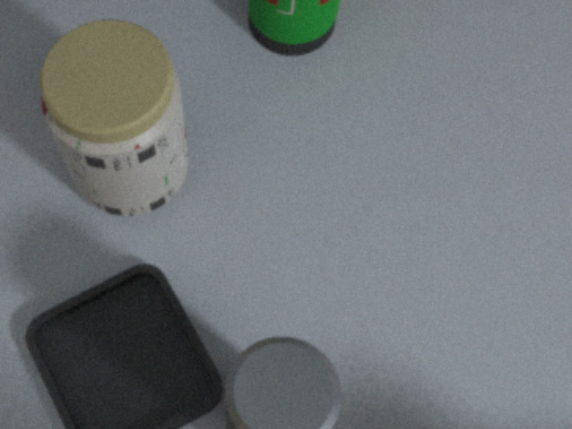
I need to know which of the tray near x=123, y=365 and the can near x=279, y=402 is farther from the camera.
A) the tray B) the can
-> A
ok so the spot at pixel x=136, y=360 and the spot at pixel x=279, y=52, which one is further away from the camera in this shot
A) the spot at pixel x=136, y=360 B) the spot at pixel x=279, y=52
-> B
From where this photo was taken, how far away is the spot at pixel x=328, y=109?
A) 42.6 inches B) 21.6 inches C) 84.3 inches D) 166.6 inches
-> B
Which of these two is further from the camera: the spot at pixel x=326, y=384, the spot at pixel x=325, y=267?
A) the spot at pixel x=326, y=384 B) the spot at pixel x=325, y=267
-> B
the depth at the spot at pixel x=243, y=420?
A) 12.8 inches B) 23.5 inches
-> A
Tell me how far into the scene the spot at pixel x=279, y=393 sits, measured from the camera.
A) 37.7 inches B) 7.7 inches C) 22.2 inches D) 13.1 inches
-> D
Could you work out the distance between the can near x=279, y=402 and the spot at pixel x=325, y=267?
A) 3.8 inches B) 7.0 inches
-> B
